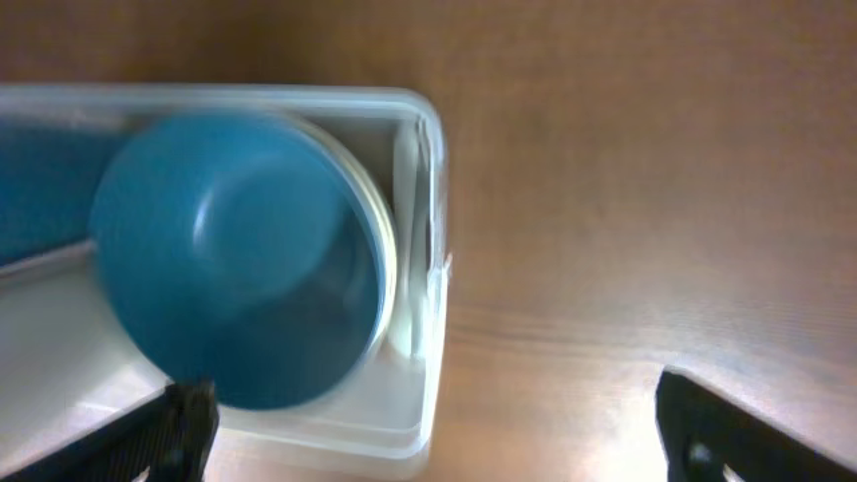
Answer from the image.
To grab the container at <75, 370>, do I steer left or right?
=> Left for the container at <75, 370>.
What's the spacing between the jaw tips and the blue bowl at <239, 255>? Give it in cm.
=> I'd put it at 24.1 centimeters.
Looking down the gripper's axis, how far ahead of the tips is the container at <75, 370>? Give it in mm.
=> The container at <75, 370>: 106 millimeters.
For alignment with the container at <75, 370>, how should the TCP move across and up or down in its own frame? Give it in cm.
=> Move the gripper 18.6 centimeters left and 8.7 centimeters down.
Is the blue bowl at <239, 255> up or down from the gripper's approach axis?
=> To aim directly at the blue bowl at <239, 255>, the end effector must shift, in its own frame, down.
